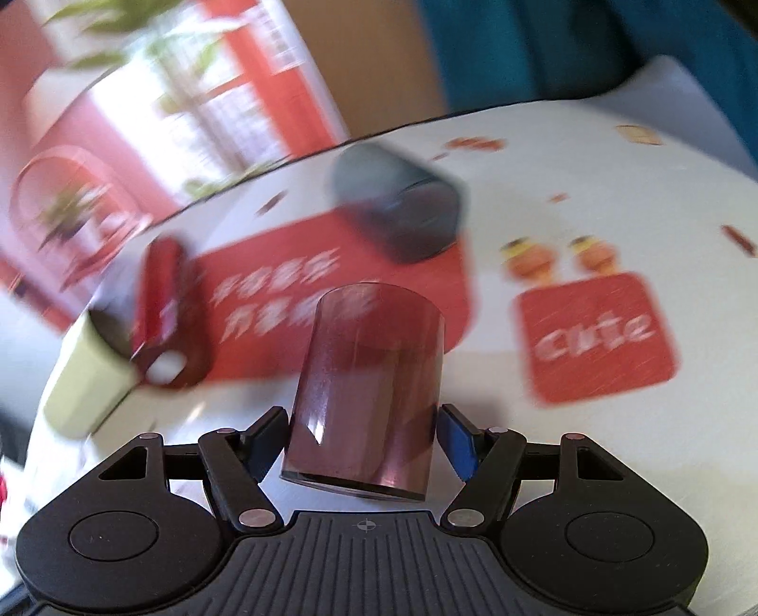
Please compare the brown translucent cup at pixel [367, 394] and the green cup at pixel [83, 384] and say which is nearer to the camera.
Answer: the brown translucent cup
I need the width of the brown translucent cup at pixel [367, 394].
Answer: roughly 0.052 metres
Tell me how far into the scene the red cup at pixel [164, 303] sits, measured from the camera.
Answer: roughly 0.263 metres
